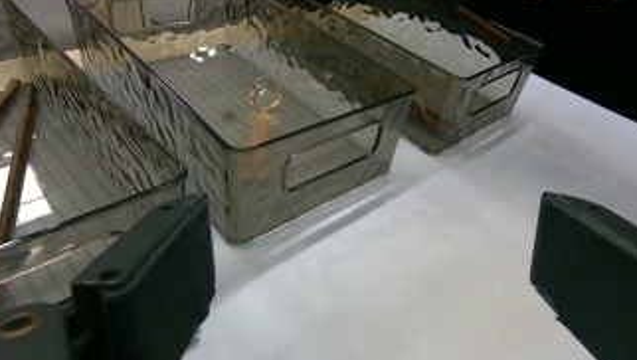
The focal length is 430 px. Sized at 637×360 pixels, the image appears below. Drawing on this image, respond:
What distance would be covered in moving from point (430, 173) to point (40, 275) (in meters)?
0.28

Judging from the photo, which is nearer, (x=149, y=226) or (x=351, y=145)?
(x=149, y=226)

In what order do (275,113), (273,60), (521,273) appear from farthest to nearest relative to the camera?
1. (273,60)
2. (275,113)
3. (521,273)

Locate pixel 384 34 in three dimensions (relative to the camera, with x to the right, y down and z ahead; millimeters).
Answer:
(86, -187, 551)

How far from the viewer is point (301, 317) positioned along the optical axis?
0.782 ft

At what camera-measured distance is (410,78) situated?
359 millimetres

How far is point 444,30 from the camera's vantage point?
1.595 feet

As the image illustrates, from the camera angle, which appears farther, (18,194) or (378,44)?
(378,44)

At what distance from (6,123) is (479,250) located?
0.36 meters

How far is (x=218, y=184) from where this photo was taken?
24.8 cm

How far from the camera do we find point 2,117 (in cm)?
33.4

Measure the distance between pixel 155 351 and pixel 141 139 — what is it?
0.18 metres

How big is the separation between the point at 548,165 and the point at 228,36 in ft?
1.16

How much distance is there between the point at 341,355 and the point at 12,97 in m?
0.33

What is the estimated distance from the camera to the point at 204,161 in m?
0.25

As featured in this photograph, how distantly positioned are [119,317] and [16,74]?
38.7 cm

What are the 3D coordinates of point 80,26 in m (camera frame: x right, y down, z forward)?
(-0.190, -0.123, 0.354)

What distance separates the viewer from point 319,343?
228 millimetres

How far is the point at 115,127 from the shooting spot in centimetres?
25.2

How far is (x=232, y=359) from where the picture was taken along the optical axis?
0.707 feet

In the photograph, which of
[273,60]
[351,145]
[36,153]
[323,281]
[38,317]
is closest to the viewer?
[38,317]

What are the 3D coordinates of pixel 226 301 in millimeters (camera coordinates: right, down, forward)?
(-51, 68, 241)

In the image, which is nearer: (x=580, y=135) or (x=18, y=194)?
(x=18, y=194)
